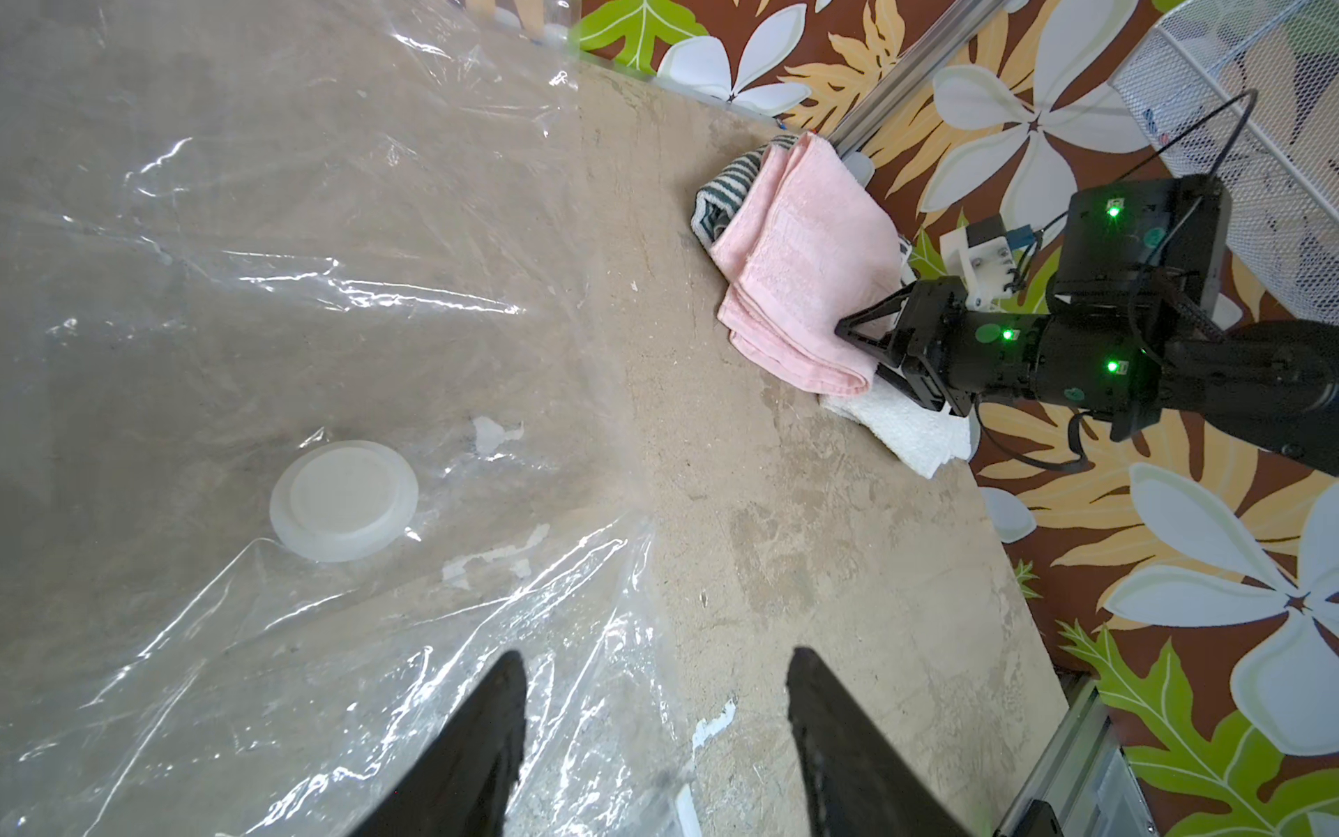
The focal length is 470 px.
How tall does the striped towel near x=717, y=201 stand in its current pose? ~4.9 cm
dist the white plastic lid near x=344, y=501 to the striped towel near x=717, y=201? ~34.5 cm
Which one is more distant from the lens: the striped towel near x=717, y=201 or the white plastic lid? The striped towel
